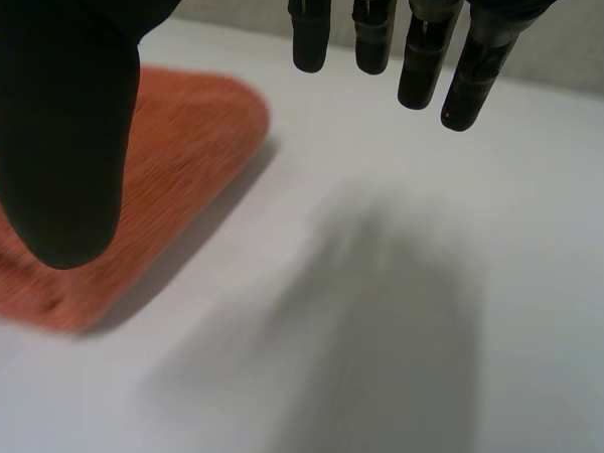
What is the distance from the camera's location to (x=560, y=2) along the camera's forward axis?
0.520 m

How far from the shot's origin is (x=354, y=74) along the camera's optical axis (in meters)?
0.522

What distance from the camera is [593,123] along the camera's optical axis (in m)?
0.455

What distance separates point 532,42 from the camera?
55.3 centimetres

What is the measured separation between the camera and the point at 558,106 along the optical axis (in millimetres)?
498

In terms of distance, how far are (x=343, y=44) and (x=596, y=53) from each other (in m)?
0.360

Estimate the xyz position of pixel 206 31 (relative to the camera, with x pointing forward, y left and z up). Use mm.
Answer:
(705, 173, 354)

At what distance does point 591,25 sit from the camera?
516 millimetres

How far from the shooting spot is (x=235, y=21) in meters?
0.744

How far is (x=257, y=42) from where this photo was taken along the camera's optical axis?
2.172ft

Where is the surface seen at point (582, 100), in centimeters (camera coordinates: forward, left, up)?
(52.9, -37.4, 16.9)

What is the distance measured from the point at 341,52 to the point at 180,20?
368 mm

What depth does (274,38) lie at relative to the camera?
69.2cm

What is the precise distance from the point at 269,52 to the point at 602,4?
0.447m

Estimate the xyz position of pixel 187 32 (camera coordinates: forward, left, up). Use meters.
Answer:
(0.695, 0.205, 0.348)
